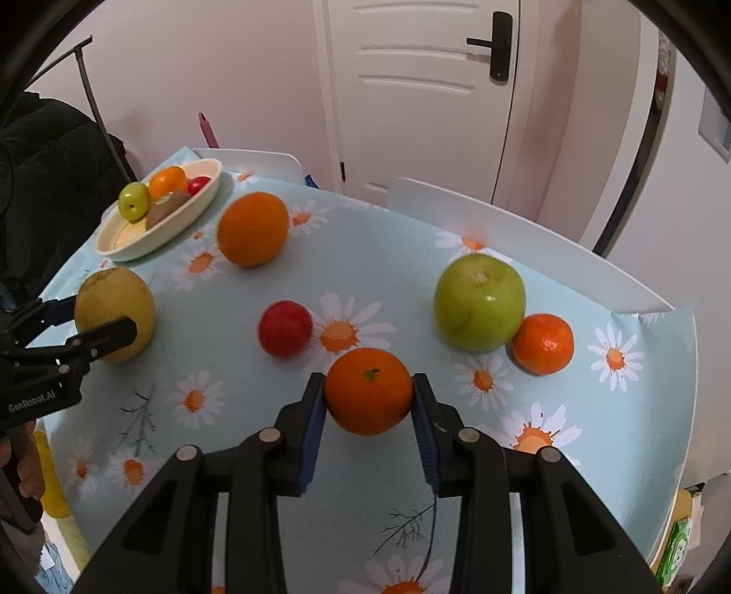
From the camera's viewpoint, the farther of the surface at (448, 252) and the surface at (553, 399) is the surface at (448, 252).
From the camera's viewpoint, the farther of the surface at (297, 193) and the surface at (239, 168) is the surface at (239, 168).
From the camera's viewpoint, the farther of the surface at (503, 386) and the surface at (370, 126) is the surface at (370, 126).
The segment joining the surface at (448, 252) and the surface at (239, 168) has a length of 29.5 cm.
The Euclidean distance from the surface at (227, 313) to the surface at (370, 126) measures 117.7 cm.
